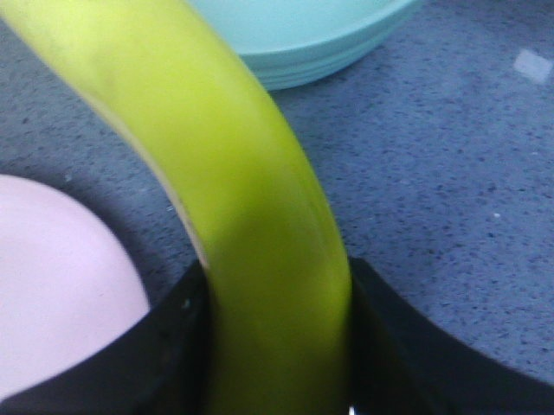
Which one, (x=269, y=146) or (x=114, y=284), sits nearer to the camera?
(x=269, y=146)

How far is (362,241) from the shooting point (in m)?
0.228

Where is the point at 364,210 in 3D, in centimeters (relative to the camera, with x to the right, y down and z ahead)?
(4.8, 1.1, 23.2)

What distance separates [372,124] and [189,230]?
179 mm

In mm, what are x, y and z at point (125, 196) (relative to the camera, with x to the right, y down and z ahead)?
(-84, 4, 238)

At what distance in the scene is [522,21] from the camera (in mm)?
258

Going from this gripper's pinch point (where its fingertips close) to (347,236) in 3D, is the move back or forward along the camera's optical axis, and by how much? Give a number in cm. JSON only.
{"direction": "forward", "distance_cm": 11.3}

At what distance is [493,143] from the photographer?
239 millimetres

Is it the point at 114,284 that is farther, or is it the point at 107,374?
the point at 114,284

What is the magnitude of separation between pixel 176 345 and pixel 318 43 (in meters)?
0.122

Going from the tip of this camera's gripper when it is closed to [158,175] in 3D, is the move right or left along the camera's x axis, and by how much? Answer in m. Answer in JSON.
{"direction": "left", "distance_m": 0.023}

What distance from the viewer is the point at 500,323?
21.5 centimetres

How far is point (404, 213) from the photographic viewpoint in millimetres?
231

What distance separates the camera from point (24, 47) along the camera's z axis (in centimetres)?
26.4

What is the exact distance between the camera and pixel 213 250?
0.086 metres

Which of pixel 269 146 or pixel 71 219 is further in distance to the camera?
pixel 71 219

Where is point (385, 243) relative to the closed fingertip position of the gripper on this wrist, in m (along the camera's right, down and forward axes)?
(0.058, -0.005, 0.111)

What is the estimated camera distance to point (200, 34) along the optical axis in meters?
0.082

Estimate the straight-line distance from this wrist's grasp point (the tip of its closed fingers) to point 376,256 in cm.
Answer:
12.1

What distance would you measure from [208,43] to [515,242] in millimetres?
207

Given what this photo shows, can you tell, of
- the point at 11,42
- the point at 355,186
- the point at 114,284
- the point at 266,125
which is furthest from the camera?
the point at 11,42

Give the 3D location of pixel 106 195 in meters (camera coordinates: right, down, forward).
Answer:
(-0.095, 0.003, 0.238)

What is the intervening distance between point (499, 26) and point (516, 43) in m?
0.014

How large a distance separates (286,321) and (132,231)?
16.8cm

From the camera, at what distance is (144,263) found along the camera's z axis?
0.750ft

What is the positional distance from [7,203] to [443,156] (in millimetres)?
235

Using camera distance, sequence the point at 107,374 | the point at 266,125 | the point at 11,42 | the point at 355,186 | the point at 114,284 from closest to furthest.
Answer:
the point at 107,374
the point at 266,125
the point at 114,284
the point at 355,186
the point at 11,42
